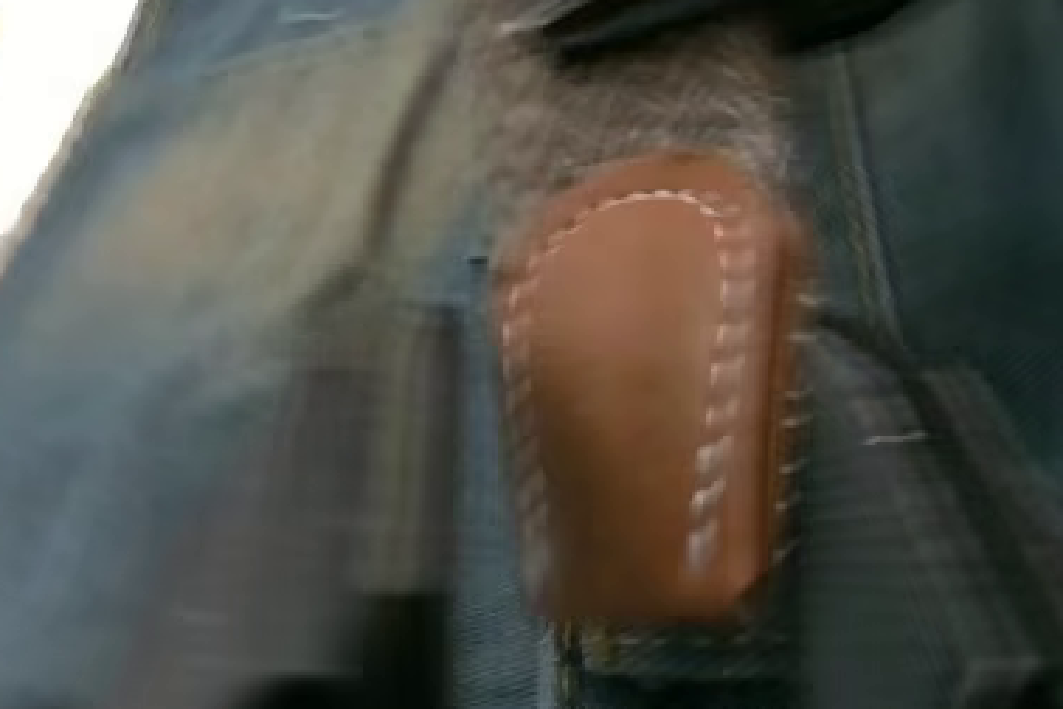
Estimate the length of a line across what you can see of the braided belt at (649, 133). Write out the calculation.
Real size ≈ 2.9 cm
Edge pixels: (485, 151), (779, 119)
Apparent size = √((779 − 485)² + (151 − 119)²) = 296 px
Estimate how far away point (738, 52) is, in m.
0.103
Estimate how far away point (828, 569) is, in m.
0.079
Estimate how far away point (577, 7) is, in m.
0.106
